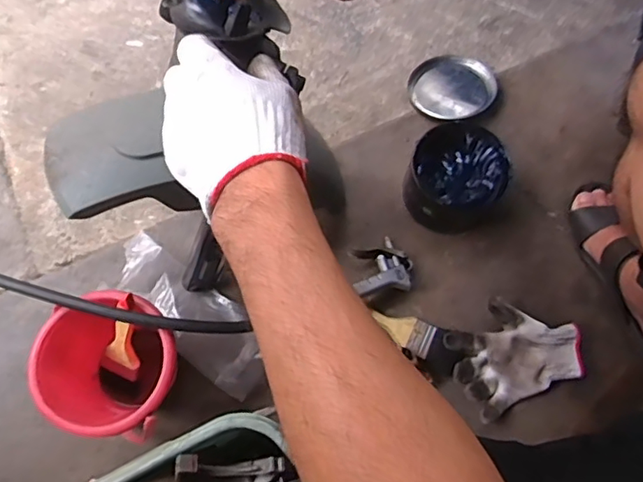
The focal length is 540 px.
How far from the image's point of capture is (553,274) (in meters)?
0.74

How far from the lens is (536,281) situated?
73.8 centimetres

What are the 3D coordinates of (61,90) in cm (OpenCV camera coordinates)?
(-41.1, -23.8, 85.2)

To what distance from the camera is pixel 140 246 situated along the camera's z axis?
703mm

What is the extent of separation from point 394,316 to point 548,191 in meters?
0.32

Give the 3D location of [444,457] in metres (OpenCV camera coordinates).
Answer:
(0.048, 0.084, 0.209)

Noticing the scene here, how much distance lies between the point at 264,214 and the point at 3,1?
0.98m

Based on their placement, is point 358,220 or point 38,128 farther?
point 38,128

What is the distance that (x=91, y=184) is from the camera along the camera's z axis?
505 millimetres

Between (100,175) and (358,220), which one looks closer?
(100,175)

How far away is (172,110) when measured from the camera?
0.34m

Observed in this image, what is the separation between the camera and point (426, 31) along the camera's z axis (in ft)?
2.86

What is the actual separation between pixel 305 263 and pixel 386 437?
0.09 metres

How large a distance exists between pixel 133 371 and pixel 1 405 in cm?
18.6

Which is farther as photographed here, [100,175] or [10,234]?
[10,234]

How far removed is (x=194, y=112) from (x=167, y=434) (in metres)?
0.48

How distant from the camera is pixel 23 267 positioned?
73.3cm

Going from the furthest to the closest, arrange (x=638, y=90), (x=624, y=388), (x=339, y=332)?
1. (x=624, y=388)
2. (x=638, y=90)
3. (x=339, y=332)

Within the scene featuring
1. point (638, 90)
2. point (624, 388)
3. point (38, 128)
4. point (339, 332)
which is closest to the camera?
point (339, 332)

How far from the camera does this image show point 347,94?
2.730 ft

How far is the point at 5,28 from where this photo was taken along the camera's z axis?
3.077 feet

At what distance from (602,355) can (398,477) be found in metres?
0.61

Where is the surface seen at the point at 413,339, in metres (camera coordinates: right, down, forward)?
(0.118, 0.127, 0.693)
